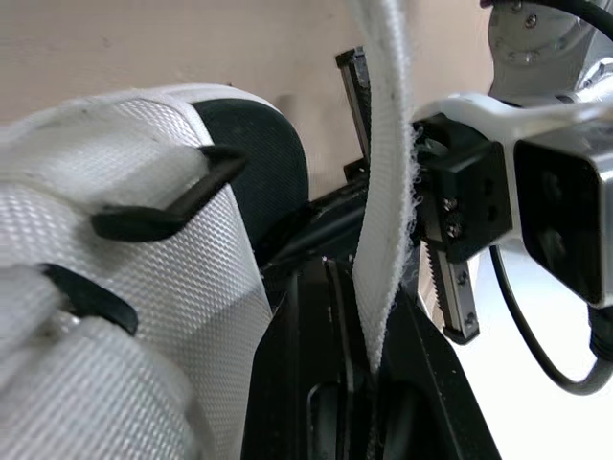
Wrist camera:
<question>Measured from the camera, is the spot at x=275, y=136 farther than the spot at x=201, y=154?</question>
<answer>yes</answer>
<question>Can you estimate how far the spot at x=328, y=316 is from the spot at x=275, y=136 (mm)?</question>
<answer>approx. 78 mm</answer>
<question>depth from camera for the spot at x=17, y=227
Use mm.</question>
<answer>approx. 60 mm</answer>
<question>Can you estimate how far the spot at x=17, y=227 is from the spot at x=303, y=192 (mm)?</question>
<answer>approx. 93 mm</answer>
